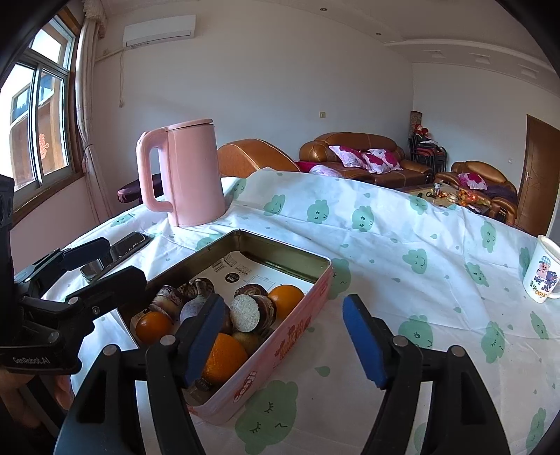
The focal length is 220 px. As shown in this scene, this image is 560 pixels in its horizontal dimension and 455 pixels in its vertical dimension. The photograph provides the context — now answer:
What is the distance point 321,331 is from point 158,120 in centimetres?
241.4

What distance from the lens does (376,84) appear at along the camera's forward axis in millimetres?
2715

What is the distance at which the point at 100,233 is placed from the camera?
13.59 inches

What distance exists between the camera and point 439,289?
236mm

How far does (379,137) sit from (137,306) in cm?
370.1

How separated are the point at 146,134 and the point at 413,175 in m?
3.240

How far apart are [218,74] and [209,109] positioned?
17.56 inches

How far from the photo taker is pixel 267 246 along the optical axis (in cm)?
28.7

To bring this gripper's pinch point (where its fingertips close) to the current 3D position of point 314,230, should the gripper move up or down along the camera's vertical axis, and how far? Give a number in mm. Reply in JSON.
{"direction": "up", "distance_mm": 55}

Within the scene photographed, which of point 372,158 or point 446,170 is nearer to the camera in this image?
point 372,158

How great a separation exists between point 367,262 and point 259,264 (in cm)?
15.7

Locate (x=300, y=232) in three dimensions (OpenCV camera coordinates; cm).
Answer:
(3.1, -1.5, 38.1)

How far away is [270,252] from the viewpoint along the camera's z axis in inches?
11.46

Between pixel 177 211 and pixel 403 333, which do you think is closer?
pixel 403 333

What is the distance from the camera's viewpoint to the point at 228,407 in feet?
0.383

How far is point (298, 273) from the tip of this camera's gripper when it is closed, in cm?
15.1

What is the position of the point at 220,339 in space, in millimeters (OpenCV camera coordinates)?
(-49, 77, 152)

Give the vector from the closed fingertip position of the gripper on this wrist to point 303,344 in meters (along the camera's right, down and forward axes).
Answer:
(0.019, 0.063, 0.062)

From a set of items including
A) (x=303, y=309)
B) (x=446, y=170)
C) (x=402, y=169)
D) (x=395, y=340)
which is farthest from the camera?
(x=446, y=170)

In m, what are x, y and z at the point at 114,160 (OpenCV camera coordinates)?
(-1.735, -0.829, 1.592)

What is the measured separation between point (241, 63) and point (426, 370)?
2.782m

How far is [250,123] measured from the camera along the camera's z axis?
7.306 feet

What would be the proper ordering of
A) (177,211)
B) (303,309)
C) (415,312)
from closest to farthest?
(303,309) < (415,312) < (177,211)

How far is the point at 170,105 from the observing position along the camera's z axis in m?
1.696

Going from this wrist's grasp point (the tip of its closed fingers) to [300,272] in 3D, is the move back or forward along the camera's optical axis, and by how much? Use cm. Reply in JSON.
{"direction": "forward", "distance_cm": 14.7}

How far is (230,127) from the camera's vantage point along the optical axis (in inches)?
84.32

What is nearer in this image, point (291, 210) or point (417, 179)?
point (291, 210)
